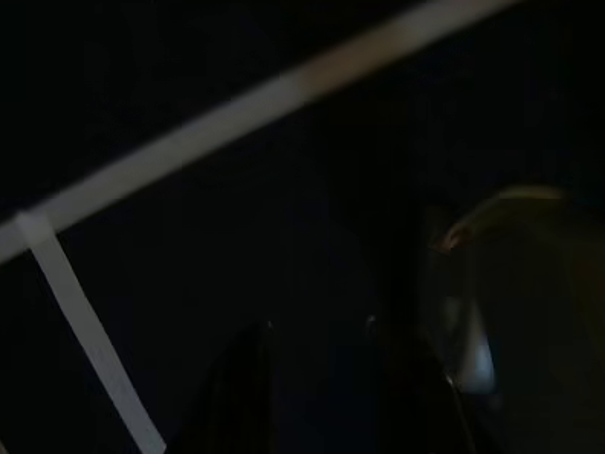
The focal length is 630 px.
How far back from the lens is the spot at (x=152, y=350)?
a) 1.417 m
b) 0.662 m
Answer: b) 0.662 m
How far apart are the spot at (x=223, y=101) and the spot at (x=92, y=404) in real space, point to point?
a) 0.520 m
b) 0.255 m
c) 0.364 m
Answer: c) 0.364 m
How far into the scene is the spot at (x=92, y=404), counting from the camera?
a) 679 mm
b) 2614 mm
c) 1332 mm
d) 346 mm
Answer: a) 679 mm
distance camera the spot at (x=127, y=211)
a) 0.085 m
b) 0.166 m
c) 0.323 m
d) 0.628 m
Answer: d) 0.628 m
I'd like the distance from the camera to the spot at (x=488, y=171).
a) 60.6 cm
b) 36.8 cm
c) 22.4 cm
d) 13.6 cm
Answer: a) 60.6 cm
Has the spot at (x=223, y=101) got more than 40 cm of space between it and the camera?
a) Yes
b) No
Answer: a) Yes
